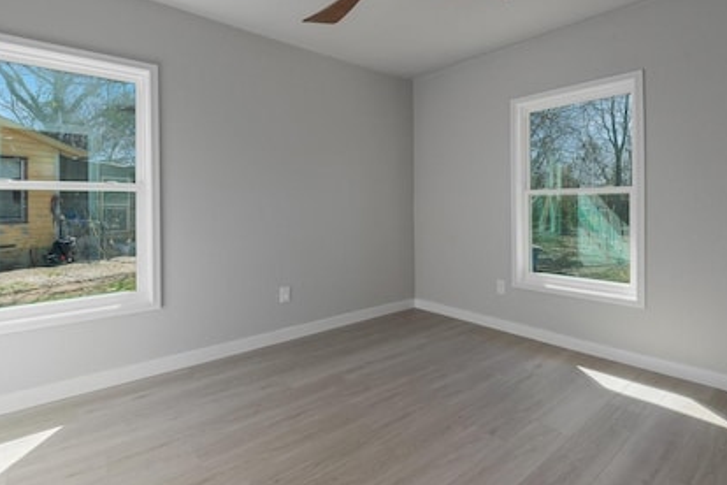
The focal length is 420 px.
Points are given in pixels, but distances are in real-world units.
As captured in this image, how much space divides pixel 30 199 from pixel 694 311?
13.9ft

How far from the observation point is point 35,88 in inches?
107

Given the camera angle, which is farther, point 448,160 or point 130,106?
point 448,160

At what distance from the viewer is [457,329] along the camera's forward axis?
3.91m

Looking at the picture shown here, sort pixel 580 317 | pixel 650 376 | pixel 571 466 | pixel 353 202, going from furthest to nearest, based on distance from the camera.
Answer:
pixel 353 202 → pixel 580 317 → pixel 650 376 → pixel 571 466

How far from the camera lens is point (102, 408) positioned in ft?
8.73

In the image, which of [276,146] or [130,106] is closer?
[130,106]

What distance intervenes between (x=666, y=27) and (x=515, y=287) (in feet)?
7.43

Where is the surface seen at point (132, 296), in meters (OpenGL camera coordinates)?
(-1.57, -0.35, -3.12)

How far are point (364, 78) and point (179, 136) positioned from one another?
191cm

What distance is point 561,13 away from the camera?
9.38 ft

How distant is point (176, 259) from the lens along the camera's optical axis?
10.5ft

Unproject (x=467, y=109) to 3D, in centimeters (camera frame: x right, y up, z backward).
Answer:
(105, 131, -398)

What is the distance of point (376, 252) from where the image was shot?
441 centimetres

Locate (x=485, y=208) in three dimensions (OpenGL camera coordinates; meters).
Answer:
(1.20, 0.34, -3.93)

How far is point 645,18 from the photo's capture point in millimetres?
2635

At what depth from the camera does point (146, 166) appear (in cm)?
307

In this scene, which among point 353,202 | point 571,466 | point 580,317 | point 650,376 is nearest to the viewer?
point 571,466

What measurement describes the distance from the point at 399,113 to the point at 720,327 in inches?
132

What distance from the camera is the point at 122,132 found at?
3.04 meters

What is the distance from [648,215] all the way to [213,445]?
3.01 m

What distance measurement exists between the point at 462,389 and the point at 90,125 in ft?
9.78

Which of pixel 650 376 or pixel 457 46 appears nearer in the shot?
pixel 650 376
